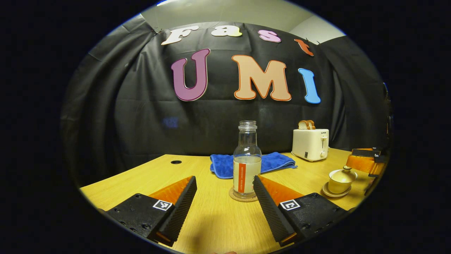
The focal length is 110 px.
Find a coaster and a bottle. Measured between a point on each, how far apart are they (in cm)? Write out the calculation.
Coaster: pixel (234, 197), depth ≈ 20.5 cm
Bottle: pixel (247, 160), depth ≈ 19.4 cm
Offset in the image plane ≈ 10.7 cm
Depth offset = 20.5 - 19.4 = 1.1 cm
Straight-line distance = √(offset in the image plane² + depth offset²) = √(10.7² + 1.1²) = 10.8 cm
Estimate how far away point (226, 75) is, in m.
0.54
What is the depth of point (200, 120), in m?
0.57
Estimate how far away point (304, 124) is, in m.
0.46
